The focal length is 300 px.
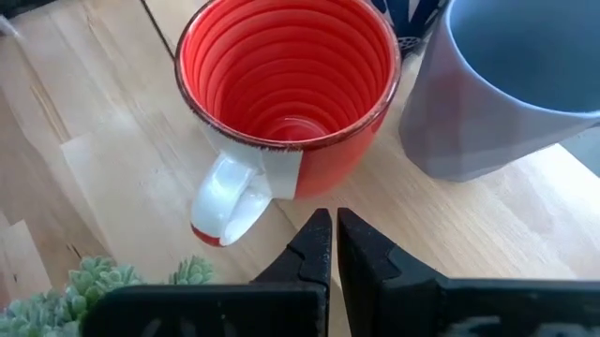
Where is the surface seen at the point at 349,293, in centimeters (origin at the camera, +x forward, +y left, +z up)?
(8.3, -1.2, -3.4)

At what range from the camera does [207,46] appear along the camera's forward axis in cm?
13.2

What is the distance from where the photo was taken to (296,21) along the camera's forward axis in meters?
0.146

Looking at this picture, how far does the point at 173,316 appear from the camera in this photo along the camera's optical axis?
0.116 feet

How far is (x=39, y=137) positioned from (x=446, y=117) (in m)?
0.323

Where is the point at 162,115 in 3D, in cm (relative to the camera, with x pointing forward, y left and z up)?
(27.5, 12.9, 4.9)

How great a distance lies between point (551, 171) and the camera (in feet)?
0.716

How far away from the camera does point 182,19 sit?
32.0cm

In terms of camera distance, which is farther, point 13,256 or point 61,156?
point 61,156

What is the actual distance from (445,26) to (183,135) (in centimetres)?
21.9

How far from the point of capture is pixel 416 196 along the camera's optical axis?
0.682ft

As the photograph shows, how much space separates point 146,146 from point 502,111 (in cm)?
26.0

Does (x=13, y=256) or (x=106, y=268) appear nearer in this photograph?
(x=106, y=268)

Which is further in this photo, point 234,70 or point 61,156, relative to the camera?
point 61,156

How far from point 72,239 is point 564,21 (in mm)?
350

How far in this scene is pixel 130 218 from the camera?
0.783 ft

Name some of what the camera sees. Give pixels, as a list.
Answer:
- pale blue mug [506,85]

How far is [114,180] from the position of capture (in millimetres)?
250
